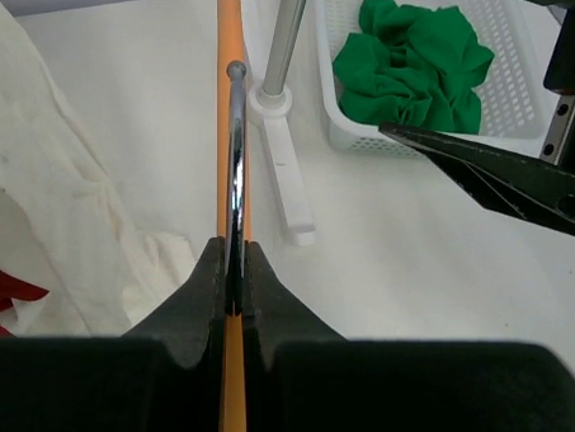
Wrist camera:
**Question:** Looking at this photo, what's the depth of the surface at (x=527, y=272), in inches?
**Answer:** 23.8 in

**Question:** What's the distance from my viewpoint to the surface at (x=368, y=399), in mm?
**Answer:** 33 mm

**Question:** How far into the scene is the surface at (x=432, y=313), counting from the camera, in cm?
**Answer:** 55.8 cm

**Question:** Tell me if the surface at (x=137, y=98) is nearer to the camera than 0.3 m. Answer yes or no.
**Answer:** no

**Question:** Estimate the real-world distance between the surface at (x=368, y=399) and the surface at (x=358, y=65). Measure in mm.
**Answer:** 594 mm

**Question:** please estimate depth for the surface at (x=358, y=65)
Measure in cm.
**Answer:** 58.9 cm

